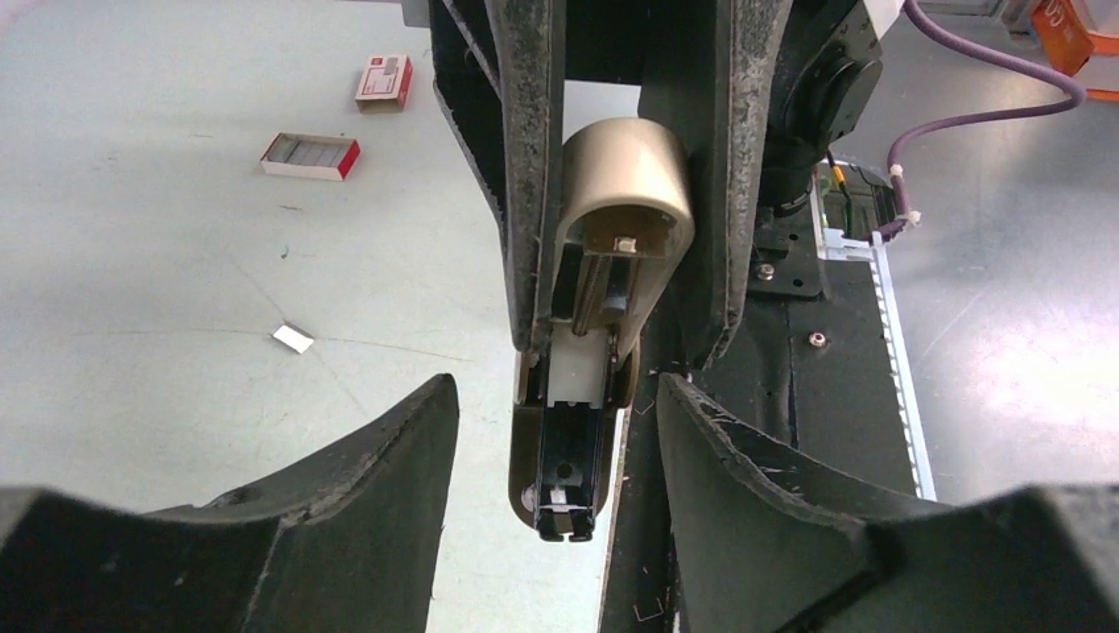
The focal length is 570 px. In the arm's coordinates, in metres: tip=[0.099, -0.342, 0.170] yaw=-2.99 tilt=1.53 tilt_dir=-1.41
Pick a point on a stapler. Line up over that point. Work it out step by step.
Stapler: pixel (620, 198)
Going straight down, the gripper lands at: (556, 386)
Error right in the picture ≈ 0.013 m
Error up in the picture ≈ -0.015 m, after correcting for the viewing angle (in raw pixels, the point is above the landing spot)
Picture right, in the arm's axes = (cos(yaw), sin(yaw)) = (cos(-2.99), sin(-2.99)) = (-0.989, -0.151)
Picture up, in the arm's axes = (-sin(yaw), cos(yaw)) = (0.151, -0.989)
Move = error right × picture right + error up × picture up = 0.013 × (-0.989, -0.151) + (-0.015) × (0.151, -0.989) = (-0.015, 0.013) m
Target = tip + move = (0.099, -0.342) + (-0.015, 0.013) = (0.084, -0.329) m
Distance to move = √((-0.015)² + 0.013²) = 0.01985 m
Lined up to begin with (within 0.02 m)? 0.01985 < 0.02, so yes
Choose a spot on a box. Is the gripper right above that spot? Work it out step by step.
Box: pixel (384, 79)
Going straight down, the gripper lands at: (556, 386)
Error right in the picture ≈ -0.159 m
Error up in the picture ≈ 0.395 m
Picture right, in the arm's axes = (cos(yaw), sin(yaw)) = (cos(-2.99), sin(-2.99)) = (-0.989, -0.151)
Picture up, in the arm's axes = (-sin(yaw), cos(yaw)) = (0.151, -0.989)
Move = error right × picture right + error up × picture up = -0.159 × (-0.989, -0.151) + 0.395 × (0.151, -0.989) = (0.217, -0.367) m
Target = tip + move = (0.099, -0.342) + (0.217, -0.367) = (0.316, -0.709) m
Distance to move = √(0.217² + (-0.367)²) = 0.426 m
Lined up (within 0.02 m)? 0.426 ≥ 0.02, so no
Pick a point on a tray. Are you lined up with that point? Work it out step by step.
Tray: pixel (310, 157)
Going straight down, the gripper lands at: (556, 386)
Error right in the picture ≈ -0.205 m
Error up in the picture ≈ 0.301 m
Picture right, in the arm's axes = (cos(yaw), sin(yaw)) = (cos(-2.99), sin(-2.99)) = (-0.989, -0.151)
Picture up, in the arm's axes = (-sin(yaw), cos(yaw)) = (0.151, -0.989)
Move = error right × picture right + error up × picture up = -0.205 × (-0.989, -0.151) + 0.301 × (0.151, -0.989) = (0.248, -0.267) m
Target = tip + move = (0.099, -0.342) + (0.248, -0.267) = (0.347, -0.609) m
Distance to move = √(0.248² + (-0.267)²) = 0.364 m
Lined up (within 0.02 m)? 0.364 ≥ 0.02, so no
